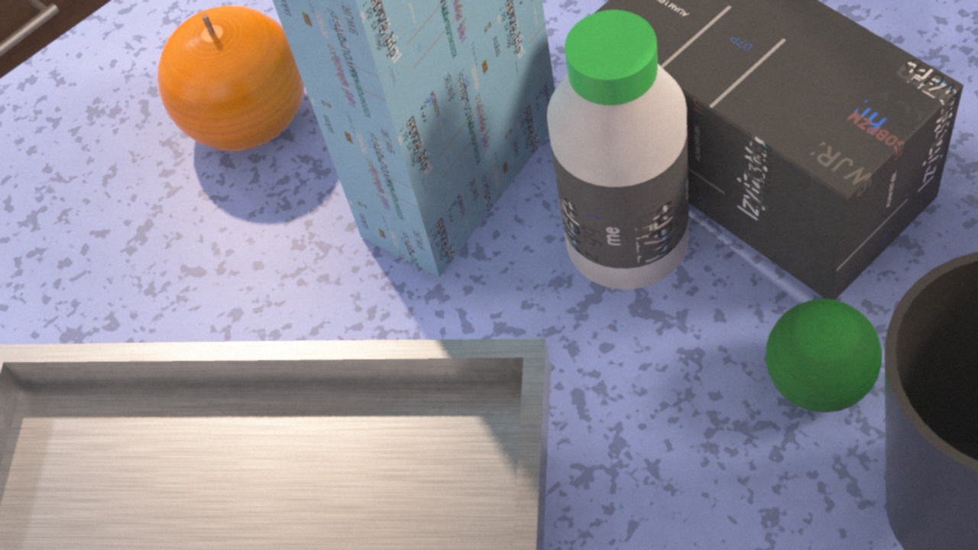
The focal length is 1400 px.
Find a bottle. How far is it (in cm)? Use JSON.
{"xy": [620, 153], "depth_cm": 47.1}
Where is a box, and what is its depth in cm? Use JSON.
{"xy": [803, 129], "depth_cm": 48.4}
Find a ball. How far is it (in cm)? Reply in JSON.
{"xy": [824, 355], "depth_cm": 47.2}
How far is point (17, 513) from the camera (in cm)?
51.9
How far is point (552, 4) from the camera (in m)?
0.623
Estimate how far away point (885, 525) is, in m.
0.476
